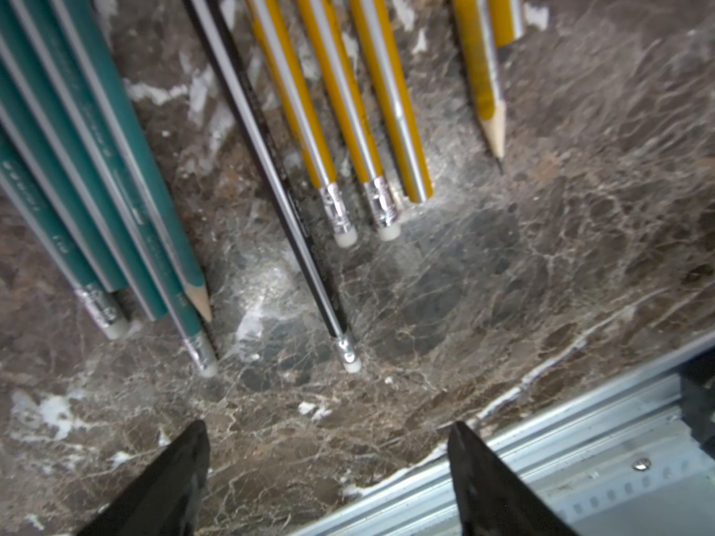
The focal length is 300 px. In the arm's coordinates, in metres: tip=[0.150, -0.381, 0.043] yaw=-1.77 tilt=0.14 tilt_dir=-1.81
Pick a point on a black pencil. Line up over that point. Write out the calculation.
Black pencil: at (293, 228)
Where the gripper would land: (317, 362)
Error right in the image ≈ -0.007 m
Error up in the image ≈ 0.058 m
Image right, in the arm's axes = (cos(yaw), sin(yaw)) = (cos(-1.77), sin(-1.77)) = (-0.198, -0.980)
Image up, in the arm's axes = (-sin(yaw), cos(yaw)) = (0.980, -0.198)
Move = error right × image right + error up × image up = -0.007 × (-0.198, -0.980) + 0.058 × (0.980, -0.198) = (0.058, -0.005) m
New position = tip + move = (0.150, -0.381) + (0.058, -0.005) = (0.208, -0.386) m
Distance to move = √(0.058² + (-0.005)²) = 0.058 m
Lined up to begin with (within 0.02 m)? 0.058 ≥ 0.02, so no
